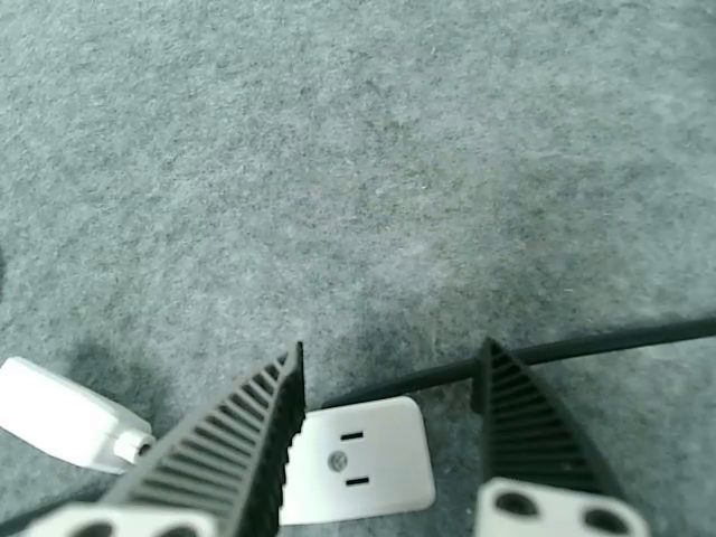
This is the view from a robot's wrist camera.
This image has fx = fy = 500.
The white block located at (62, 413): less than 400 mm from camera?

yes

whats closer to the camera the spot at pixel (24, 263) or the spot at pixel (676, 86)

the spot at pixel (676, 86)

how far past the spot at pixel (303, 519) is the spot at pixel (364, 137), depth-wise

78 mm

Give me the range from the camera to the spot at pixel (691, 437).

144 mm

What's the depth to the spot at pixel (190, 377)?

189 mm

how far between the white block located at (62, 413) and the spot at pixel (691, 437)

192 mm

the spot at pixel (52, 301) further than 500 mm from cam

no

